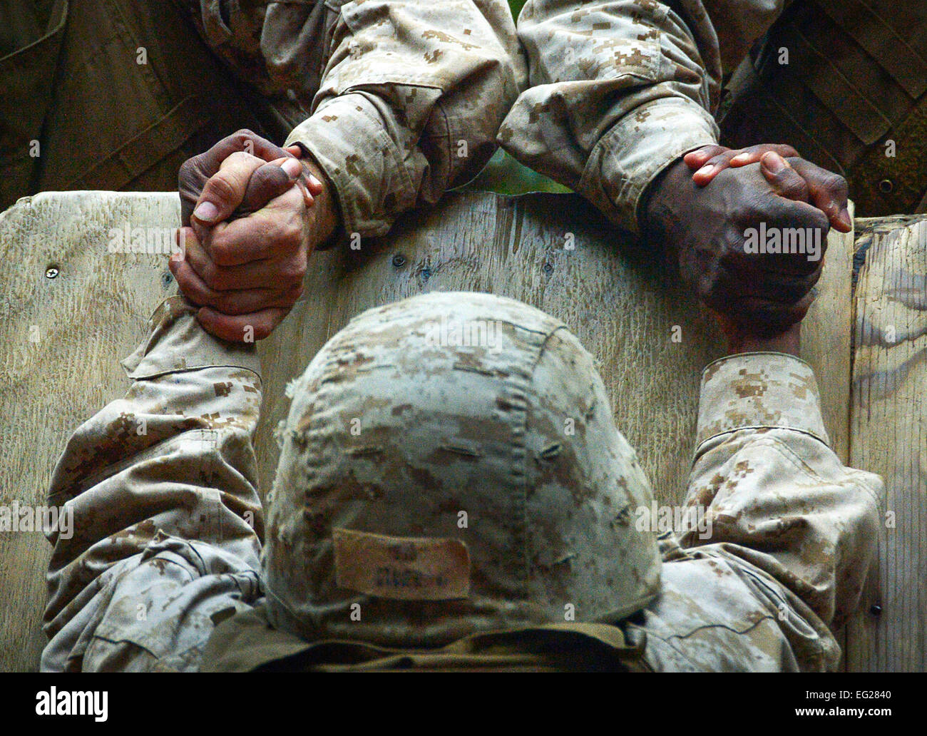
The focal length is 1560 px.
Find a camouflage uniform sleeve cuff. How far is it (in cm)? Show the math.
Position in the image: (353, 158)
Edges: (331, 101), (383, 232)
Apparent span = sqrt((383 - 331)^2 + (232 - 101)^2) = 141 px
Actual span: about 12.3 cm
Distance = focal length * actual span / apparent span = 1560 * 12.3 / 141 = 136.1 cm
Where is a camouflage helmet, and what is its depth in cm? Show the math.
Position in the image: (454, 481)
Edges: (268, 501), (638, 464)
Apparent span = sqrt((638 - 268)^2 + (501 - 464)^2) = 372 px
Actual span: about 22.4 cm
Distance = focal length * actual span / apparent span = 1560 * 22.4 / 372 = 93.9 cm
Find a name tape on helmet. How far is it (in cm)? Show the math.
Position in the image: (401, 565)
Edges: (334, 557), (469, 574)
Apparent span = sqrt((469 - 334)^2 + (574 - 557)^2) = 136 px
Actual span: about 8.0 cm
Distance = focal length * actual span / apparent span = 1560 * 8.0 / 136 = 91.8 cm
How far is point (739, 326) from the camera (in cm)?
126.0
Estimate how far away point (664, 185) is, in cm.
129.5
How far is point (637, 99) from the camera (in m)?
1.345
